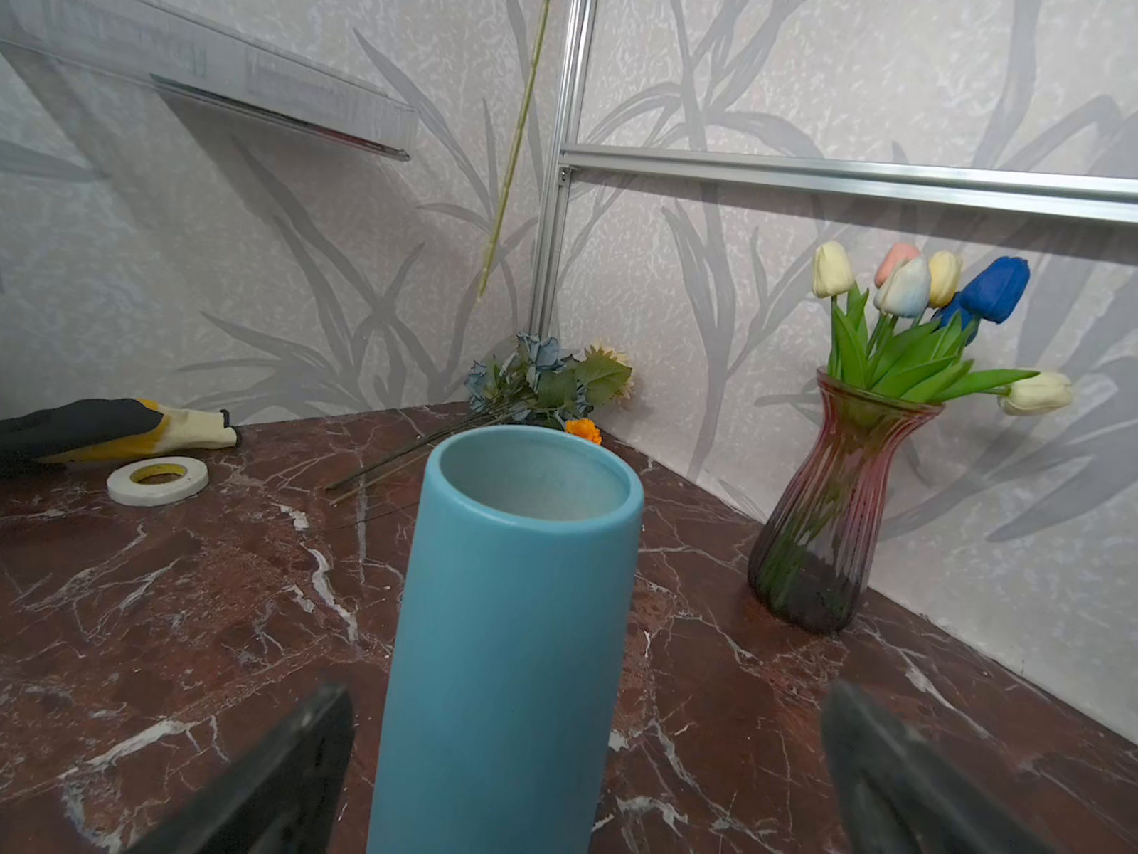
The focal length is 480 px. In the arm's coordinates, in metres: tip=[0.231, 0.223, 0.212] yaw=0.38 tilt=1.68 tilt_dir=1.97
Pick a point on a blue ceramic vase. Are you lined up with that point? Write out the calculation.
Blue ceramic vase: at (507, 665)
Going straight down, the gripper lands: below the image
Gap right in the image: about -0.015 m
Gap up in the image: about 0.034 m
Image right, in the arm's axes = (cos(yaw), sin(yaw)) = (cos(0.38), sin(0.38)) = (0.929, 0.371)
Image up, in the arm's axes = (-sin(yaw), cos(yaw)) = (-0.371, 0.929)
Move = gap right * image right + gap up * image up = -0.015 * (0.929, 0.371) + 0.034 * (-0.371, 0.929) = (-0.027, 0.026) m
Goal = tip + move = (0.231, 0.223) + (-0.027, 0.026) = (0.204, 0.249) m
Distance to move = sqrt((-0.027)^2 + 0.026^2) = 0.037 m
Lined up (within 0.02 m)? 0.037 >= 0.02, so no
